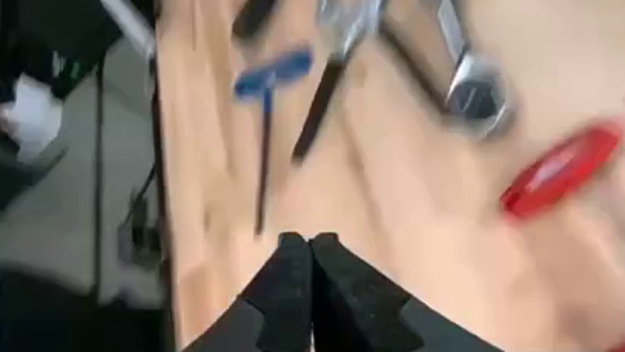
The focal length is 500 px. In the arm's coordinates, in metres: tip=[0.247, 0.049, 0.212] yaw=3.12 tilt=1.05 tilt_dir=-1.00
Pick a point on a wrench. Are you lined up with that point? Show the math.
Wrench: at (462, 80)
Spot straight below the gripper: (588, 339)
Error right in the image ≈ -0.032 m
Error up in the image ≈ 0.170 m
Image right, in the arm's axes = (cos(yaw), sin(yaw)) = (cos(3.12), sin(3.12)) = (-1.000, 0.022)
Image up, in the arm's axes = (-sin(yaw), cos(yaw)) = (-0.022, -1.000)
Move = error right × image right + error up × image up = -0.032 × (-1.000, 0.022) + 0.170 × (-0.022, -1.000) = (0.028, -0.171) m
Goal = tip + move = (0.247, 0.049) + (0.028, -0.171) = (0.275, -0.122) m
Distance to move = √(0.028² + (-0.171)²) = 0.173 m
Lined up (within 0.02 m)? 0.173 ≥ 0.02, so no
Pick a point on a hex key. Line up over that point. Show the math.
Hex key: at (269, 80)
Spot straight below the gripper: (588, 339)
Error right in the image ≈ -0.224 m
Error up in the image ≈ 0.269 m
Image right, in the arm's axes = (cos(yaw), sin(yaw)) = (cos(3.12), sin(3.12)) = (-1.000, 0.022)
Image up, in the arm's axes = (-sin(yaw), cos(yaw)) = (-0.022, -1.000)
Move = error right × image right + error up × image up = -0.224 × (-1.000, 0.022) + 0.269 × (-0.022, -1.000) = (0.218, -0.274) m
Goal = tip + move = (0.247, 0.049) + (0.218, -0.274) = (0.465, -0.225) m
Distance to move = √(0.218² + (-0.274)²) = 0.350 m
Lined up already (within 0.02 m)? 0.350 ≥ 0.02, so no
